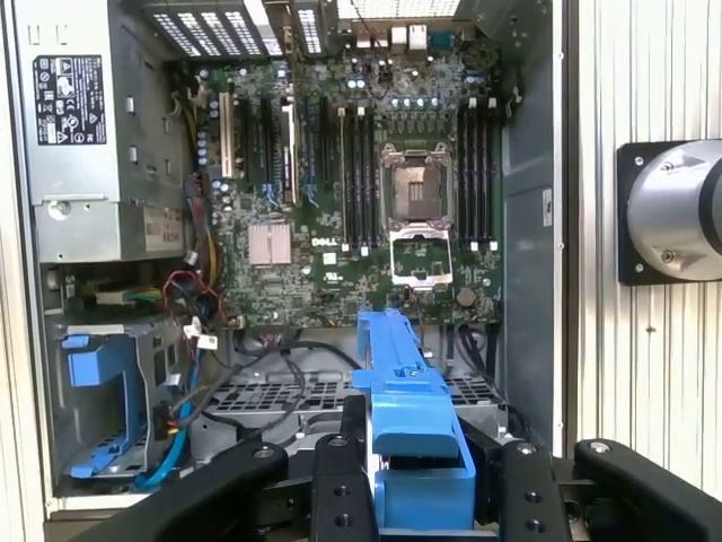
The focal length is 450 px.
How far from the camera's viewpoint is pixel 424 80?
47.4cm

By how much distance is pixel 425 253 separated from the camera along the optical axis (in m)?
0.489

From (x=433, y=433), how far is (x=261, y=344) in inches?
16.40

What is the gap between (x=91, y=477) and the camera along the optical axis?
1.153 feet

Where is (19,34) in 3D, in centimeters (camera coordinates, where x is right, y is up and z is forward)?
(-24.8, 17.6, 32.2)

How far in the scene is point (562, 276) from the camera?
13.43 inches

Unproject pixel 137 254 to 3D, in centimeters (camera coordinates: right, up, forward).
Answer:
(-18.3, 1.9, 36.4)

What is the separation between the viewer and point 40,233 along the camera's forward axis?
334mm

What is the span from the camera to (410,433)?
10.7 cm

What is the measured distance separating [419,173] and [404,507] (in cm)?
41.6

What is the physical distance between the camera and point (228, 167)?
1.536ft

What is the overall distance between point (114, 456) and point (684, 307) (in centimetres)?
62.4

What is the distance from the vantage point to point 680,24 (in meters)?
0.495

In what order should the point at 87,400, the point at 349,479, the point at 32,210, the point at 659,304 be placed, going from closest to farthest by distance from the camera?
1. the point at 349,479
2. the point at 32,210
3. the point at 87,400
4. the point at 659,304

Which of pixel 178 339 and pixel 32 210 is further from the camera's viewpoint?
pixel 178 339

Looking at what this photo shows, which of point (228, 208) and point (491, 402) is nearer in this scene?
point (491, 402)

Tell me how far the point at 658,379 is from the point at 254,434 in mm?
470
